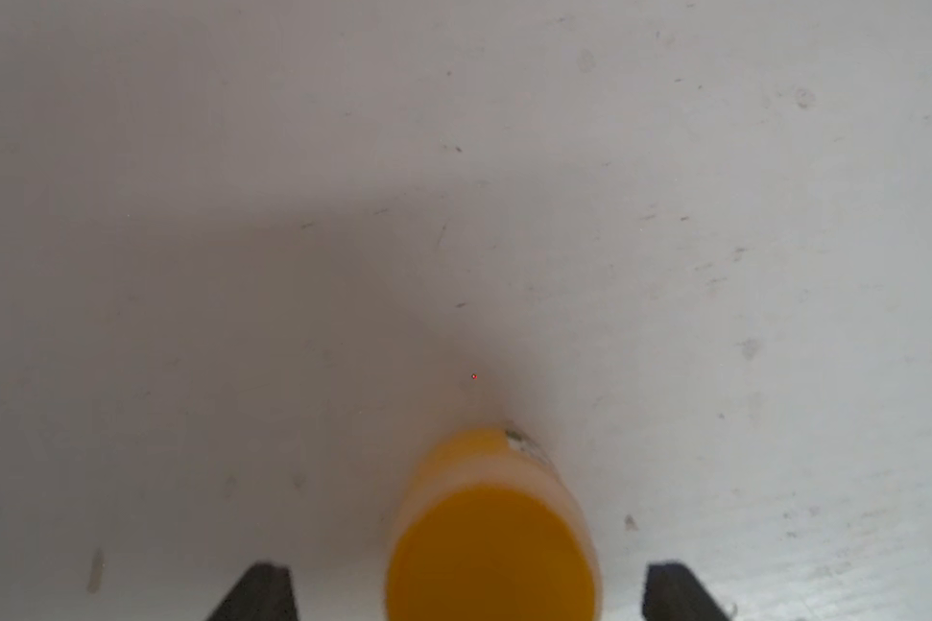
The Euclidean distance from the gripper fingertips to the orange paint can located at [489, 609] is 4 millimeters.
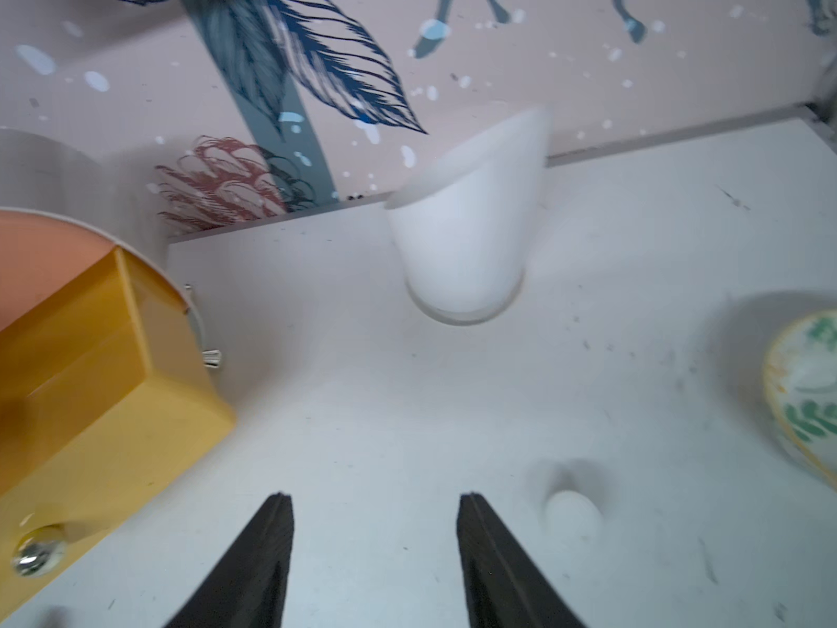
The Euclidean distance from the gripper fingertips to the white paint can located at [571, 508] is 192 millimeters.
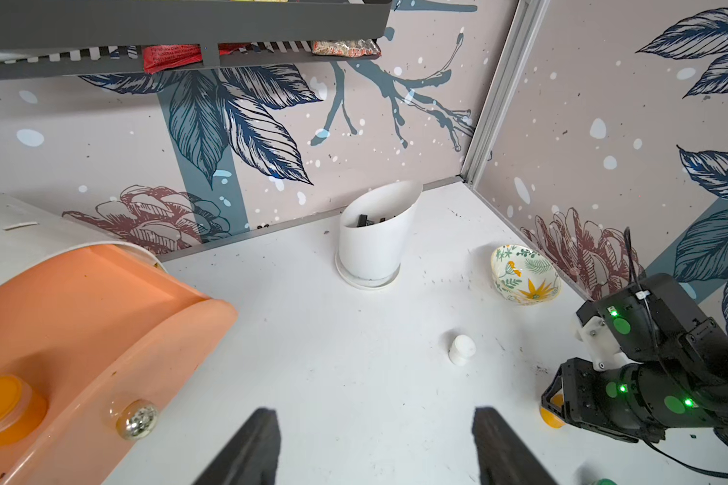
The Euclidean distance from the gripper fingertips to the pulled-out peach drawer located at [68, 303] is 334 millimeters.
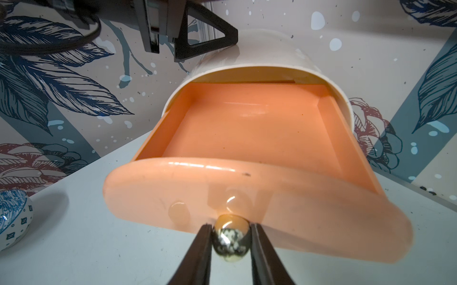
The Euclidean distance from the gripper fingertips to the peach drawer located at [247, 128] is 103 millimeters.
